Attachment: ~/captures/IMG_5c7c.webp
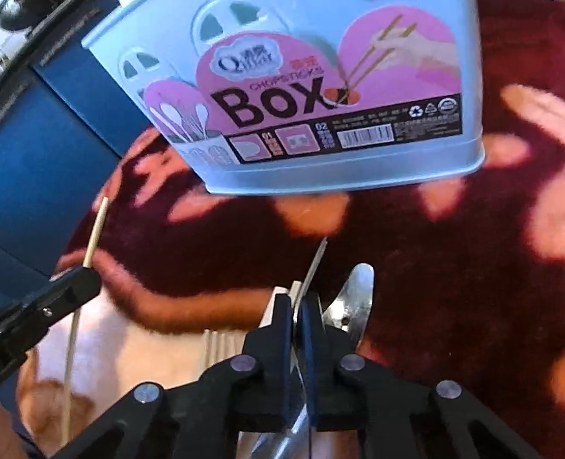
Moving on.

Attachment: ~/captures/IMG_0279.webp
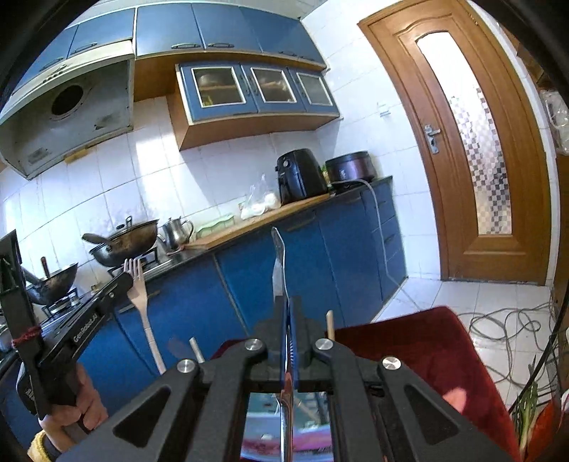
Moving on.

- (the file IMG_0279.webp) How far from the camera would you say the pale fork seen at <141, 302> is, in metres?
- roughly 0.193 m
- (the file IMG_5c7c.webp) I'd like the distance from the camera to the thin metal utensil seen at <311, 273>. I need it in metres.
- roughly 0.144 m
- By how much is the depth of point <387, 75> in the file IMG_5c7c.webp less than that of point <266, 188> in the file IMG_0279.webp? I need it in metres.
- 1.009 m
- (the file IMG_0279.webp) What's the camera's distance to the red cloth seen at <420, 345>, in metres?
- roughly 0.306 m
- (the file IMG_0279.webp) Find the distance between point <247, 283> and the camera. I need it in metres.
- roughly 0.746 m
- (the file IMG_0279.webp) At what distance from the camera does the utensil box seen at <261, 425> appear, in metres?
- roughly 0.157 m
